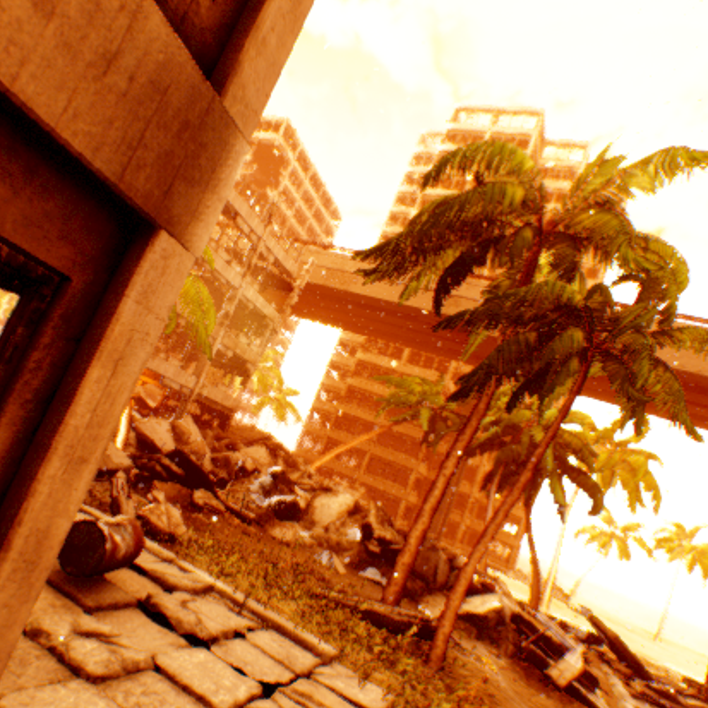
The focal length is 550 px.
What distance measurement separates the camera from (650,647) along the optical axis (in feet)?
151

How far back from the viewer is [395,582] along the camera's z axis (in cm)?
1377

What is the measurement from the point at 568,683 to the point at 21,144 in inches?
665

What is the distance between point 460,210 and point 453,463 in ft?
19.8

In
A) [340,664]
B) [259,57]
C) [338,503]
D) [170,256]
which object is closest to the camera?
[170,256]

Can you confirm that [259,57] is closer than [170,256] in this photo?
No

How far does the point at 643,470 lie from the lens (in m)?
39.2

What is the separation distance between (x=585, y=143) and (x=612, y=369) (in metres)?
64.8

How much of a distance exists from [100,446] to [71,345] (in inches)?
19.0

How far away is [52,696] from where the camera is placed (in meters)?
3.41

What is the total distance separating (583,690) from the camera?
15.5 metres

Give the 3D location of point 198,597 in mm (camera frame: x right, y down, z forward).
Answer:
(-1971, 3029, 6687)

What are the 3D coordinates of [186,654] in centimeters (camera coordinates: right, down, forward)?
(-157, 277, 496)

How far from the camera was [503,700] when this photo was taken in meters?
11.0

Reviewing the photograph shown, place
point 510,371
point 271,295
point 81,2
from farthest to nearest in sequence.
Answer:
point 271,295 > point 510,371 > point 81,2

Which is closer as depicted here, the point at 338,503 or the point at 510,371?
the point at 510,371

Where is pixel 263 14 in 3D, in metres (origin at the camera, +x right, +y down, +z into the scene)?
(-0.45, -1.64, 2.58)

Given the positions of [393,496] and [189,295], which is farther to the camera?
[393,496]

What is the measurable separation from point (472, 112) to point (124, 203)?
71.9 metres

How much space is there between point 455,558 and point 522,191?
43.4 feet

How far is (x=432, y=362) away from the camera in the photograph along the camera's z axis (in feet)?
209

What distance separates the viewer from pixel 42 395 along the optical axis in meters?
2.13

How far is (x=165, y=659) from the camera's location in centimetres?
467
